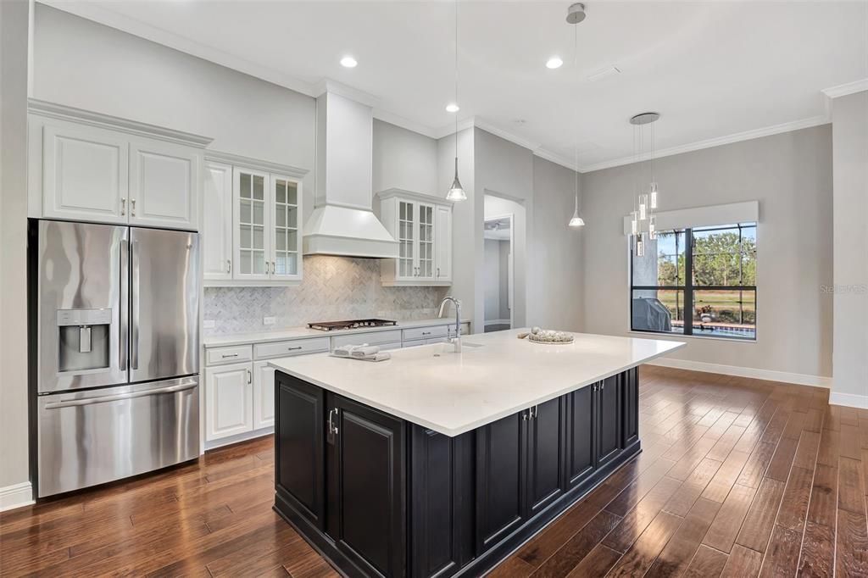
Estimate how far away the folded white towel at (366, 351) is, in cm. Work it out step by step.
Edge pixels: (349, 352), (379, 353)
Physical span ≈ 18.9 cm
Span in the image = √((379 − 349)² + (353 − 352)²) = 30 px
Focal length ≈ 410 px
Distance from the camera = focal length × physical span ÷ span in the image = 410 × 18.9 ÷ 30 = 258.3 cm
